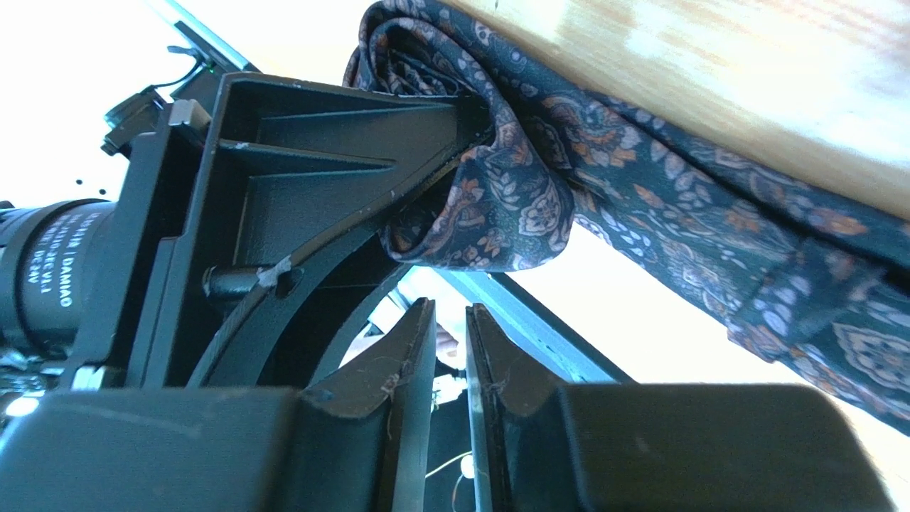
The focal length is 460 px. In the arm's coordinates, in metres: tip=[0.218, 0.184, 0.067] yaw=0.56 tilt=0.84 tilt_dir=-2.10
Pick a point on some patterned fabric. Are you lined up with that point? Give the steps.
Patterned fabric: pixel (785, 257)
Going straight down, the gripper lands at: (566, 187)
Offset right in the picture ≈ 0.053 m
Offset up in the picture ≈ 0.051 m (measured in the arm's xy plane; from this camera angle, the point appears below the landing spot)
Picture right, in the arm's axes = (cos(yaw), sin(yaw)) = (cos(0.56), sin(0.56)) = (0.847, 0.531)
Picture up, in the arm's axes = (-sin(yaw), cos(yaw)) = (-0.531, 0.847)
Move = offset right · picture right + offset up · picture up = 0.053 · (0.847, 0.531) + 0.051 · (-0.531, 0.847) = (0.018, 0.071) m
Target = tip + move = (0.218, 0.184) + (0.018, 0.071) = (0.236, 0.255) m
Distance to move = √(0.018² + 0.071²) = 0.073 m
Lined up (within 0.02 m)? 0.073 ≥ 0.02, so no
